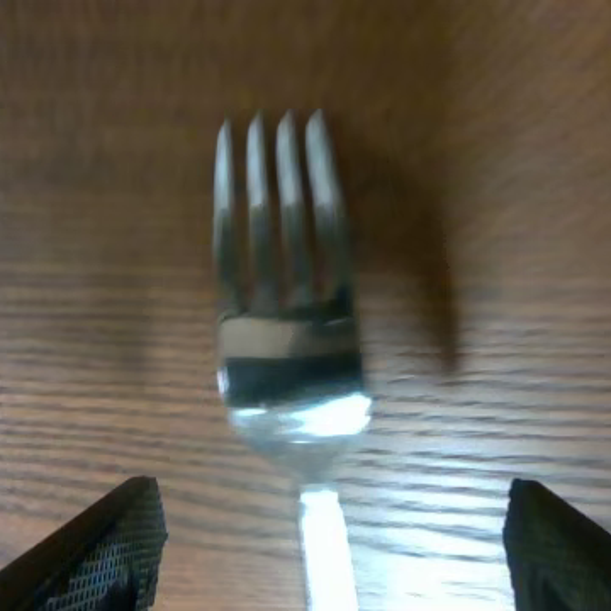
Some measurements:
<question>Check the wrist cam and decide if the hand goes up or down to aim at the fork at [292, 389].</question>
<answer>up</answer>
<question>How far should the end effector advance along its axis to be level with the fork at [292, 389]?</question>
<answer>roughly 0.01 meters</answer>
